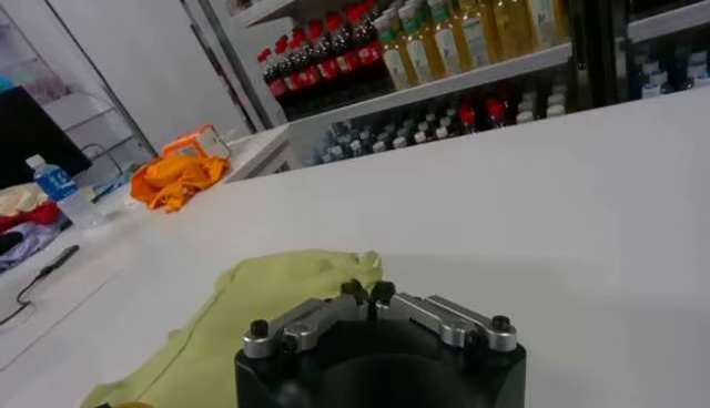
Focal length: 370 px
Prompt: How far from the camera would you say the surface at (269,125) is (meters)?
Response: Its depth is about 2.063 meters.

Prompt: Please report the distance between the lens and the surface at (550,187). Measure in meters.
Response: 0.326 meters from the camera.

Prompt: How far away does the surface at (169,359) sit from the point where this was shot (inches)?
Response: Looks like 12.8 inches.

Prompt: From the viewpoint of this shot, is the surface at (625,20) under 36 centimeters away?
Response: No.

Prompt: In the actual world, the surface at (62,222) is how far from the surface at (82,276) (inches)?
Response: Close to 22.5 inches.

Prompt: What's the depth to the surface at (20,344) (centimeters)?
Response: Maybe 53.4 centimeters.

